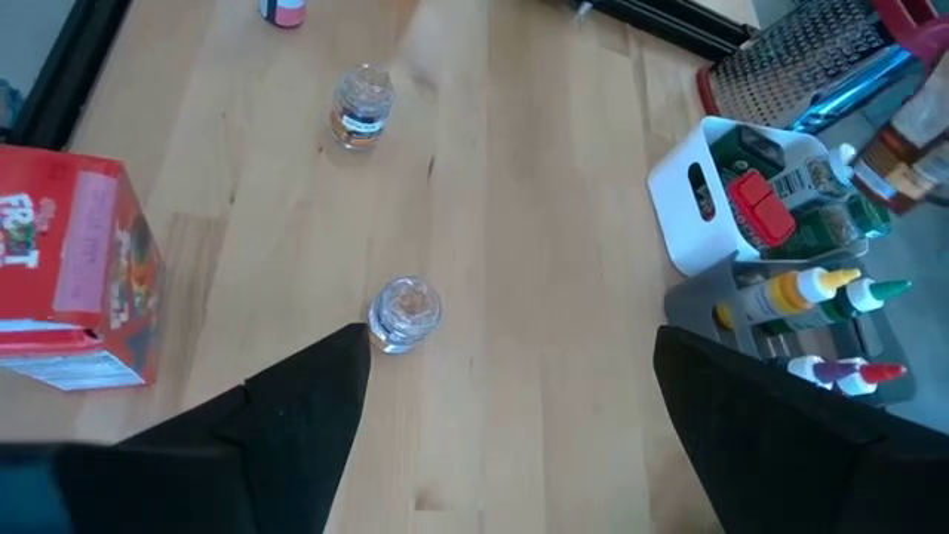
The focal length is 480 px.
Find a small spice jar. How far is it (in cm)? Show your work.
Position in the image: (364, 89)
Endpoints: (345, 146), (375, 69)
Size in the image = √((375 - 345)² + (146 - 69)²) = 83 px
Physical size ≈ 6.2 cm
Depth = focal length × physical size / size in the image = 480 × 6.2 / 83 = 35.9 cm
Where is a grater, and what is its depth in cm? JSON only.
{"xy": [845, 46], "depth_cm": 47.8}
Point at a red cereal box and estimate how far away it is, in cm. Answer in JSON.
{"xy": [80, 260], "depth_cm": 17.1}
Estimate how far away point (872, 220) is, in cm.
43.7
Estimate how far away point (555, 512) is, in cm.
33.5
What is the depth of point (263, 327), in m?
0.304
